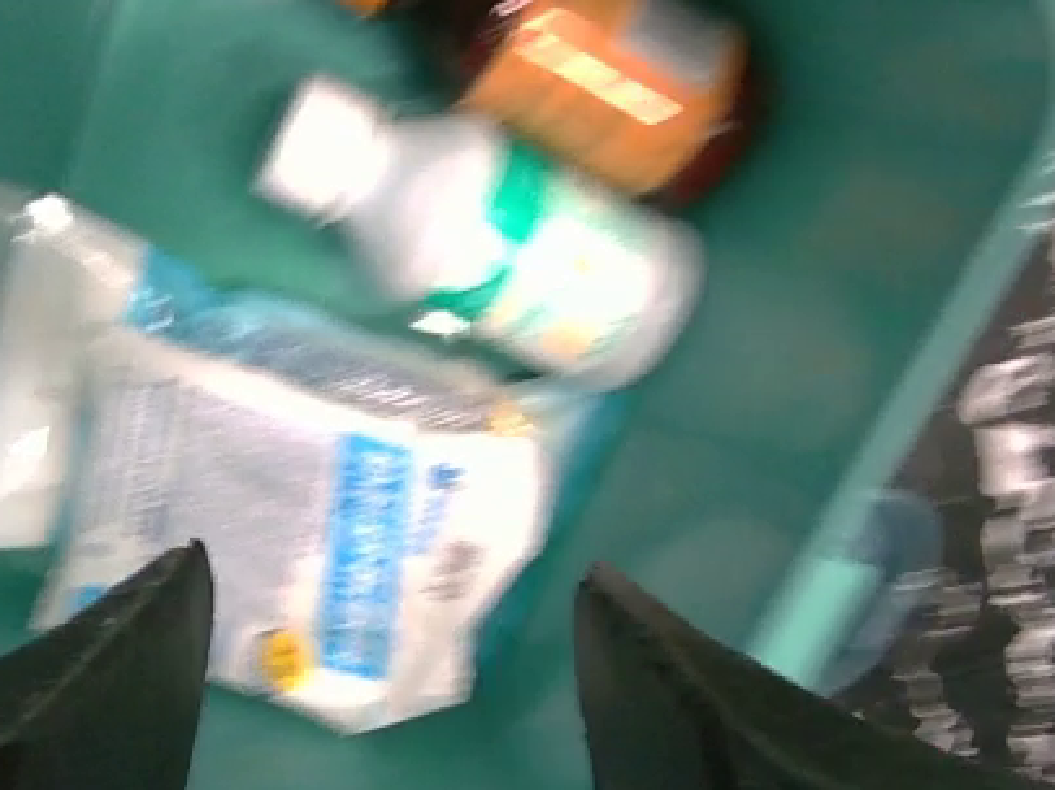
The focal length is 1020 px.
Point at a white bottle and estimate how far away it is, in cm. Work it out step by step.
Position in the image: (466, 227)
Edge pixels: (281, 127), (674, 340)
Span in pixels = √((674 − 281)² + (340 − 127)²) = 447 px
Real span ≈ 10.0 cm
Depth = focal length × real span ÷ span in pixels = 1020 × 10.0 ÷ 447 = 22.8 cm
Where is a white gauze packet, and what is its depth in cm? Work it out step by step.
Position in the image: (362, 539)
Edge pixels: (74, 495), (505, 589)
Span in pixels = √((505 − 74)² + (589 − 495)²) = 441 px
Real span ≈ 10.5 cm
Depth = focal length × real span ÷ span in pixels = 1020 × 10.5 ÷ 441 = 24.3 cm
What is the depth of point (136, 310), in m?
0.24
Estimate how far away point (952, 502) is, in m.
0.32
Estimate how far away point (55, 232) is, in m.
0.23
